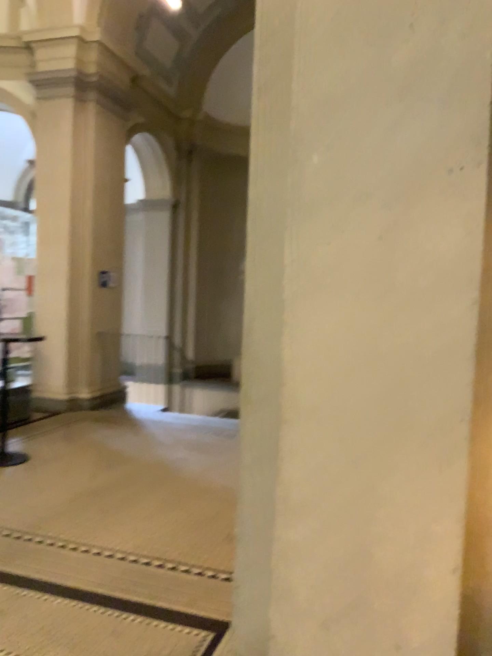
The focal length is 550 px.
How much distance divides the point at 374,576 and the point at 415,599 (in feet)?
0.40

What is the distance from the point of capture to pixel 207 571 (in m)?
3.04

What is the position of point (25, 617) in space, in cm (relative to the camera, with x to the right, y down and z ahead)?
(-103, 135, 256)

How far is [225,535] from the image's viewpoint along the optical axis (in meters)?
3.51

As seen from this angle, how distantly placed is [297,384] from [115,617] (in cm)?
172

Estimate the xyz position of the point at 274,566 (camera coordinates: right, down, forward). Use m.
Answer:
(0.08, 0.73, 1.68)

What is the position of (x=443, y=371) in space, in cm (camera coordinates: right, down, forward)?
(54, 13, 152)

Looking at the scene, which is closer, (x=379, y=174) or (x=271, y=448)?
(x=379, y=174)

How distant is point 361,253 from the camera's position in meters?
1.57

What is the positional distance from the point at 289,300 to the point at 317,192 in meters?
0.32

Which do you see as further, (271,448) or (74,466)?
(74,466)

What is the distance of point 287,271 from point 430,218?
0.43 m

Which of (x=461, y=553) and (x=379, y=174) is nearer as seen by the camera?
(x=379, y=174)

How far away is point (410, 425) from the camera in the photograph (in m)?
1.55

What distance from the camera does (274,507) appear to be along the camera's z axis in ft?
5.59

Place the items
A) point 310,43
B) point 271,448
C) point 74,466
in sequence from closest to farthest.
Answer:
point 310,43 → point 271,448 → point 74,466

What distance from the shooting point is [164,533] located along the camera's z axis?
352 centimetres

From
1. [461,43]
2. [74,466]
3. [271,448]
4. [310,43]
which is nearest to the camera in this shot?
[461,43]

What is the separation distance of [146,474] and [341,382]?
344 cm

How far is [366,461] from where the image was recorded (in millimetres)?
1585

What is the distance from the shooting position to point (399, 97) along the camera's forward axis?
1523 mm

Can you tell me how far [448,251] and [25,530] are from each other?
315 cm

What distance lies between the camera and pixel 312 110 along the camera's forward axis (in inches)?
62.8
